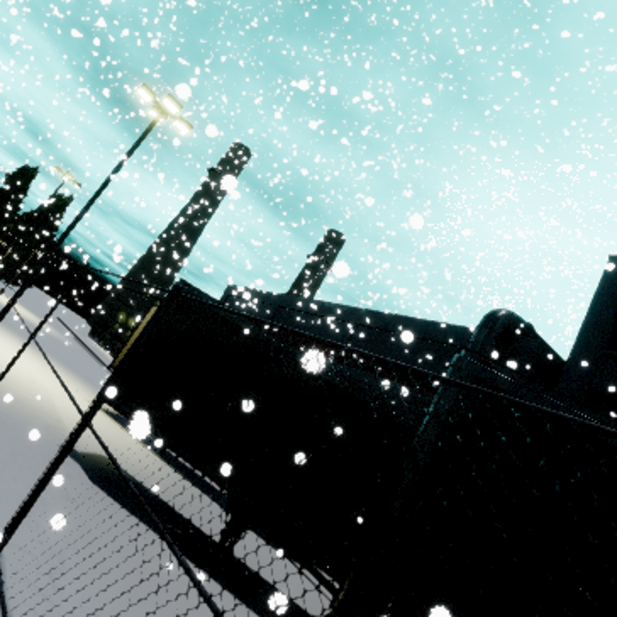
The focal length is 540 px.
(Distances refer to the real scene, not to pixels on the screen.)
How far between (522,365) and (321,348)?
42.6 feet

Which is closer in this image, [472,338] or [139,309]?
[472,338]

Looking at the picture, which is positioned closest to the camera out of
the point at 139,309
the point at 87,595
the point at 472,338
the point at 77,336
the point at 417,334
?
the point at 87,595

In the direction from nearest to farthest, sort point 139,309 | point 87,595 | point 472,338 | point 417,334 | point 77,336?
point 87,595, point 472,338, point 417,334, point 77,336, point 139,309

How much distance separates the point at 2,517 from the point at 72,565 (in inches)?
37.0

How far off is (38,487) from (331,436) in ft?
19.4

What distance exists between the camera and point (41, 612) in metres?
5.04

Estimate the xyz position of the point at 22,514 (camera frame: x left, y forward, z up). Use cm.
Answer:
(279, 539, -195)

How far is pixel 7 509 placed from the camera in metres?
6.46

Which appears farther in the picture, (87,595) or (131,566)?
(131,566)

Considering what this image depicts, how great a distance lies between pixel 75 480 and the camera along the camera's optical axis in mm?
9504

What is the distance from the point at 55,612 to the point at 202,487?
529 inches

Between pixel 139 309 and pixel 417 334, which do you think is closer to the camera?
pixel 417 334

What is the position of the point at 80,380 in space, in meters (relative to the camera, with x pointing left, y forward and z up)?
(9.86, 23.16, -2.96)

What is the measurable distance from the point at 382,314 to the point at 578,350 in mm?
11083

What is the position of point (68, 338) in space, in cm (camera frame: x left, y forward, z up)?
(1979, 4358, -226)

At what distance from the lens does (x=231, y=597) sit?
9.75 m

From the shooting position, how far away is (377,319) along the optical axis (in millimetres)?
31012

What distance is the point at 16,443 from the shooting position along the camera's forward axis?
895 cm

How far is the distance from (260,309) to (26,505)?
3654 centimetres

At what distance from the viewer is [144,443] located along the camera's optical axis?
18.9 meters

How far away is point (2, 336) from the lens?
20.1 metres

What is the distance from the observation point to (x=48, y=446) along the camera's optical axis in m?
10.1
